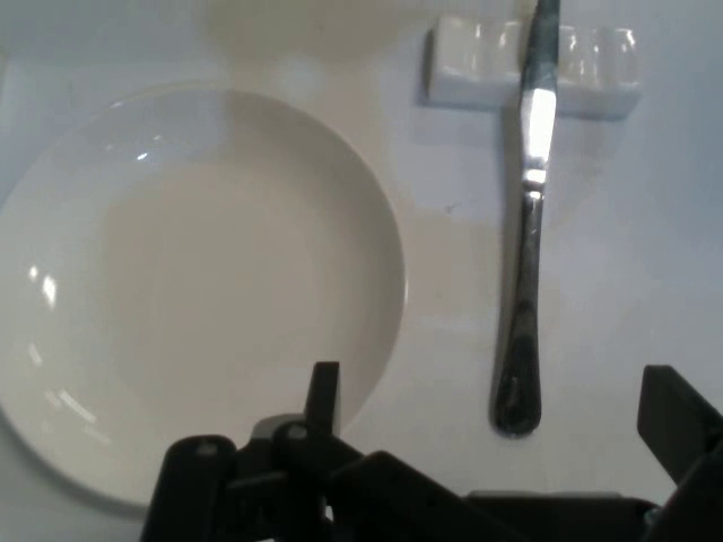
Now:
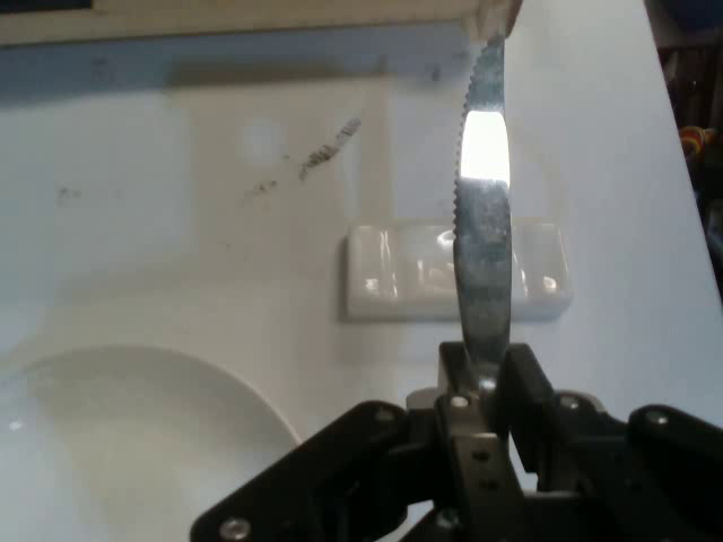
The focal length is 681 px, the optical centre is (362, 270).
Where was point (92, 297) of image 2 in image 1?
[197, 66]
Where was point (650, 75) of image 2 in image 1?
out of view
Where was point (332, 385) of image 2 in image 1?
[411, 161]
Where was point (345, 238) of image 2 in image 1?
[431, 30]
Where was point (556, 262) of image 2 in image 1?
[631, 60]
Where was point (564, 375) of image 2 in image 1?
[626, 168]
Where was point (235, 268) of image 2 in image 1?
[327, 51]
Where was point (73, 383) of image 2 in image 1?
[186, 128]
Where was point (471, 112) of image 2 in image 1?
out of view
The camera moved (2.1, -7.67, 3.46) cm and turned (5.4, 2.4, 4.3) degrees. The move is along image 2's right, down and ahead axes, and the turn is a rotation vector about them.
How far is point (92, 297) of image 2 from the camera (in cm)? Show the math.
Same point in image 1: (197, 66)
Lens distortion: small
With the camera's turn undone = (197, 66) rotated by (-5.4, -2.4, -4.3) degrees = (158, 146)
Shift in y = 146 - 297 = -151 px
Pixels from centre = 146 - 270 = -124 px
Depth = (focal length * move down - pixels from centre * move ahead) / shift = (681 * (-7.67) - (-124) * 3.46) / (-151) = (-5223.27 - (-429.04)) / (-151) = -4794.23 / (-151) = 31.7 cm
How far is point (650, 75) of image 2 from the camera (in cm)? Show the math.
Same point in image 1: out of view, so can't triangulate
Depth: about 38.3 cm
